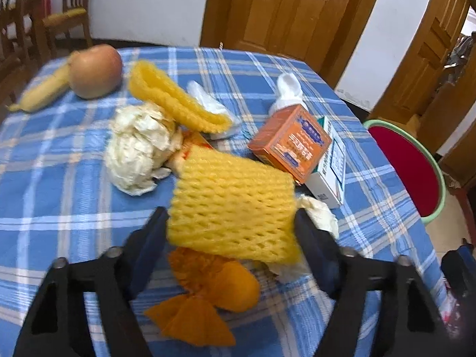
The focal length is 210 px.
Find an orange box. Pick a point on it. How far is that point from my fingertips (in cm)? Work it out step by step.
Where the fingertips would meet: at (232, 210), depth ≈ 13.1 cm
Orange box: at (291, 141), depth ≈ 15.0 cm
Forward = object depth − fingertip depth = 15.0 − 13.1 = 1.9 cm
Right of the fingertips ≈ 4.3 cm
Down from the fingertips ≈ -4.5 cm
Total distance = √(forward² + right² + down²) = √(1.9² + 4.3² + (-4.5)²) = 6.5 cm
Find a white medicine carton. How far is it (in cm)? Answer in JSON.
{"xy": [325, 183], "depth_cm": 16.0}
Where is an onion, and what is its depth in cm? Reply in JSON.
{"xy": [97, 66], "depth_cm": 18.1}
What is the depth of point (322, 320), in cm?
11.1
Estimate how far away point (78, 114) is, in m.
0.192
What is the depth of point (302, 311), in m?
0.116
